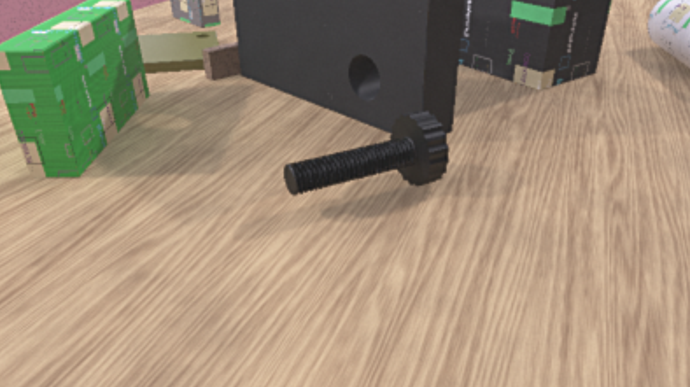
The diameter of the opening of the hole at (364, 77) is 2.9 centimetres.
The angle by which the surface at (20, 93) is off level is 90 deg.
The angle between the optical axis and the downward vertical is 61 deg.
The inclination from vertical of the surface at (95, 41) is 0 deg.
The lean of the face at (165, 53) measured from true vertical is 89 deg.
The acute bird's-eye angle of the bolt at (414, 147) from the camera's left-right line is 28 deg.
